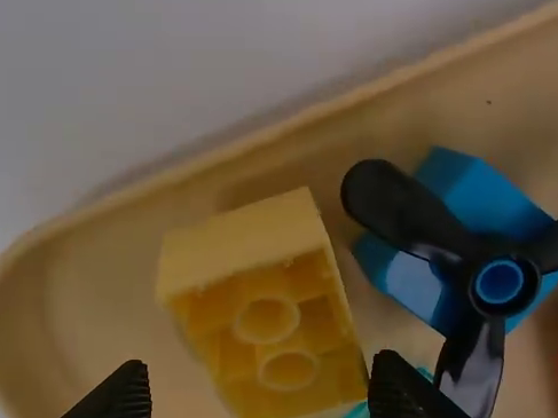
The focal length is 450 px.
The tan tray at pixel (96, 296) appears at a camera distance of 11.3 centimeters.
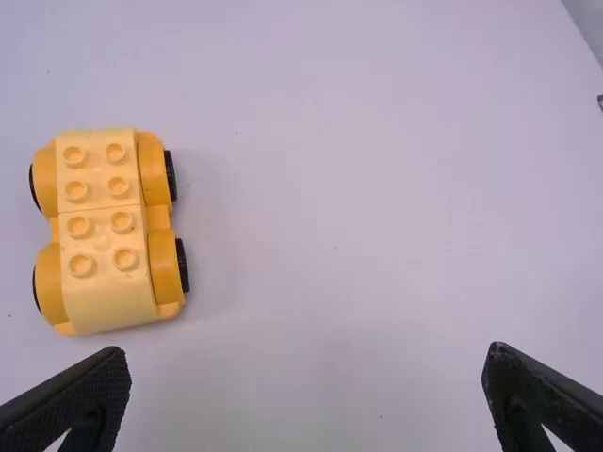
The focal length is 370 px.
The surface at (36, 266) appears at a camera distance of 14.6 centimeters.
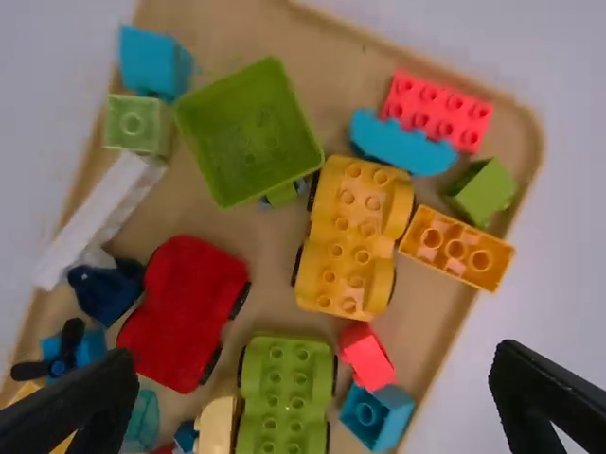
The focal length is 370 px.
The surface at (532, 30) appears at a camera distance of 23.4 centimeters.
